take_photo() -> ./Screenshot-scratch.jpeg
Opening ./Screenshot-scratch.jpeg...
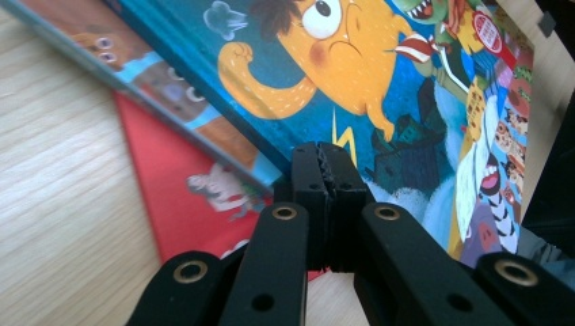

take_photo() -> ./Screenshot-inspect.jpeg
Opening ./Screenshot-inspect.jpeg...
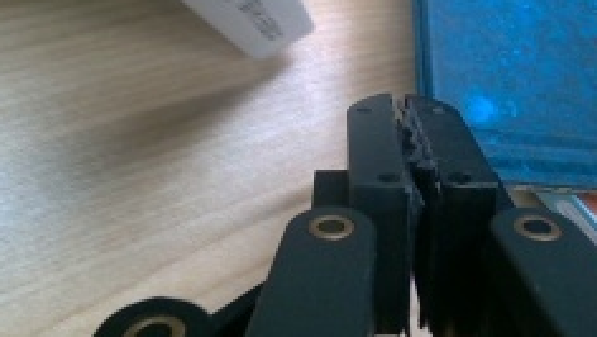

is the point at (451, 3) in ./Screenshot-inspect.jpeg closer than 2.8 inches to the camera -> no
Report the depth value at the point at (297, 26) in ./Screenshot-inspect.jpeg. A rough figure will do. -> roughly 4 inches
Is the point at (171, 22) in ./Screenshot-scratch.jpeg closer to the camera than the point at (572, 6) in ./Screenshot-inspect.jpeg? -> yes
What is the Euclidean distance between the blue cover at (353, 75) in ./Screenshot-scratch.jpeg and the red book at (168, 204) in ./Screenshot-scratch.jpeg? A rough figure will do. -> roughly 4 inches
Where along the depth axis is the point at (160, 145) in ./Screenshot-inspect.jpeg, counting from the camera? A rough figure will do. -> roughly 5 inches
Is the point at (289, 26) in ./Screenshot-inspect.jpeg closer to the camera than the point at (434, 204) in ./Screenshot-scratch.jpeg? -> yes
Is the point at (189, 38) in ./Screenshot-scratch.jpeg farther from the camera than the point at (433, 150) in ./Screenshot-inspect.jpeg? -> yes
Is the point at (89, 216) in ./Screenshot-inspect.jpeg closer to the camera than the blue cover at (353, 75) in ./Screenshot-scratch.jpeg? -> yes
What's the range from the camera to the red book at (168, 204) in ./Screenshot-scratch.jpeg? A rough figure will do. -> roughly 4 inches
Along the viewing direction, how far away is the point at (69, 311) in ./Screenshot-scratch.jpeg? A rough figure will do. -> roughly 4 inches
